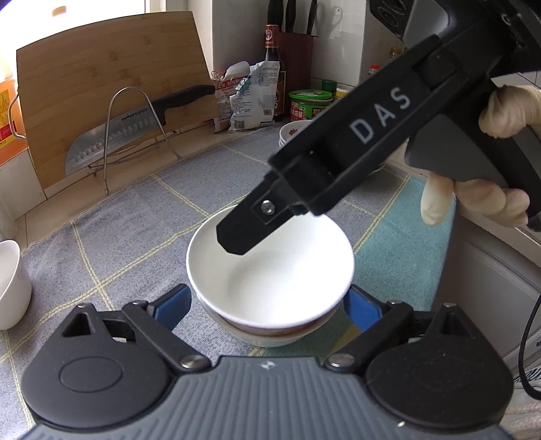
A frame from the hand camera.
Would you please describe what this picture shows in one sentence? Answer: A black gripper is positioned around white dishware on a cloth-covered kitchen counter, with a knife, a wooden board and various containers in the background.
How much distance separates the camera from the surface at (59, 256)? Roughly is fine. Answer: 230 mm
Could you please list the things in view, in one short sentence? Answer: I can see white dishware, a black gripper, a large knife, a wooden board, a metal rack, a bottle, a green can, some packets and a grey-blue and teal cloth.
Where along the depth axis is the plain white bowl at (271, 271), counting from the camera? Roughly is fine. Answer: 185 mm
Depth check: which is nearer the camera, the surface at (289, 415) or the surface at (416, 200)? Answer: The surface at (289, 415)
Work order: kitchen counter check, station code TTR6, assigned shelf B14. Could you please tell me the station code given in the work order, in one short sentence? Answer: The station code is TTR6.
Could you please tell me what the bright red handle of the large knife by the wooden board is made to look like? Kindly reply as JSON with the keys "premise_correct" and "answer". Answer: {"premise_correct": false, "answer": "The handle of the large knife is black, not bright red."}
